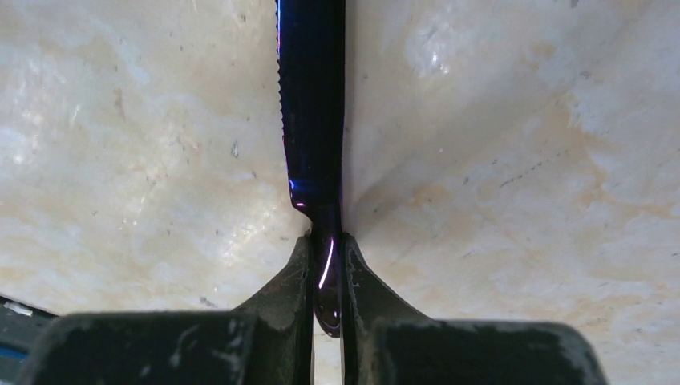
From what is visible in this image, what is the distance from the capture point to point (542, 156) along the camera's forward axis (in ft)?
0.387

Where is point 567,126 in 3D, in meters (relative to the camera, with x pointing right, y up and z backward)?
(0.073, 0.022, -0.110)

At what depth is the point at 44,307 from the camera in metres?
0.200

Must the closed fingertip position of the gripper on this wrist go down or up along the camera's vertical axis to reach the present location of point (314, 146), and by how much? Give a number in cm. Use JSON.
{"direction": "up", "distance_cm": 3.6}

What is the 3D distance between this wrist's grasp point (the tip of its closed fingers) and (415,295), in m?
0.059

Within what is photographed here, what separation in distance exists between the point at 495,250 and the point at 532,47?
87mm

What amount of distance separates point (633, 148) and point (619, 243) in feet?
0.166

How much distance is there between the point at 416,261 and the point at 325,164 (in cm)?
7.0

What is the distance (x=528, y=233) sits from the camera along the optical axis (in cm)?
14.2

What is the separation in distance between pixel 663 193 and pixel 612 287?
6.0 centimetres

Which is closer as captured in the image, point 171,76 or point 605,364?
point 171,76

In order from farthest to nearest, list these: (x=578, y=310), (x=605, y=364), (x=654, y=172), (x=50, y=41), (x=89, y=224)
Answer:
(x=605, y=364)
(x=578, y=310)
(x=89, y=224)
(x=654, y=172)
(x=50, y=41)

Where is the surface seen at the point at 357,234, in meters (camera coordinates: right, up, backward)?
(0.007, -0.017, -0.148)

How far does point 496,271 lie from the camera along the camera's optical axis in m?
0.160

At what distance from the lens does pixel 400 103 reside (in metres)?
0.108

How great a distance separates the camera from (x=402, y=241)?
14.9cm

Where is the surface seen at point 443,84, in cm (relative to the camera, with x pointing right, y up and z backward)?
(3.1, 3.3, -10.3)

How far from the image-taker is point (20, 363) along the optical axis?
242mm

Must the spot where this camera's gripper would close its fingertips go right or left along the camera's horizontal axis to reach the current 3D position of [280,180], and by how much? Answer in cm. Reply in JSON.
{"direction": "left", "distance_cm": 1.9}

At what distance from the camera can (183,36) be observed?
97 mm

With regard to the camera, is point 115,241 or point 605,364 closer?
point 115,241

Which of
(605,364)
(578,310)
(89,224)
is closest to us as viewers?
(89,224)

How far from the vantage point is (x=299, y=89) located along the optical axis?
101 millimetres

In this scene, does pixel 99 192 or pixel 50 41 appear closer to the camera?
pixel 50 41

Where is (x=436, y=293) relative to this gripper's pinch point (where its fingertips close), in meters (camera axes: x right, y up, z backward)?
(0.052, -0.029, -0.024)

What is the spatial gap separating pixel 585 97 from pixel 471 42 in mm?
41

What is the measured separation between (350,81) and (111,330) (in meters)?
0.089
